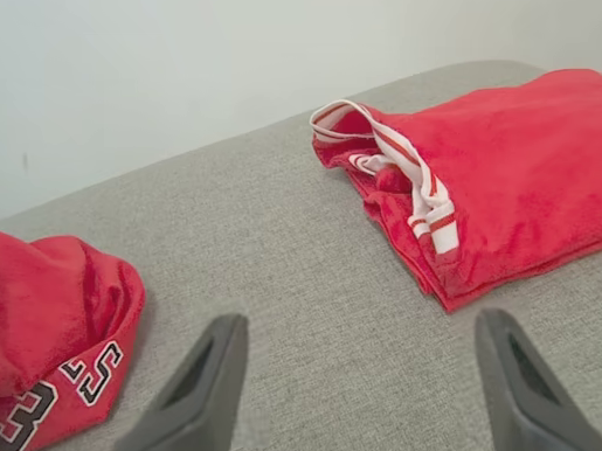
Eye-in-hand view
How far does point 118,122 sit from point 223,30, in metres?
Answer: 0.145 metres
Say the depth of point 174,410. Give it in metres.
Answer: 0.085 metres
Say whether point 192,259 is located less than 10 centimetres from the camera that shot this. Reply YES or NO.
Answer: NO
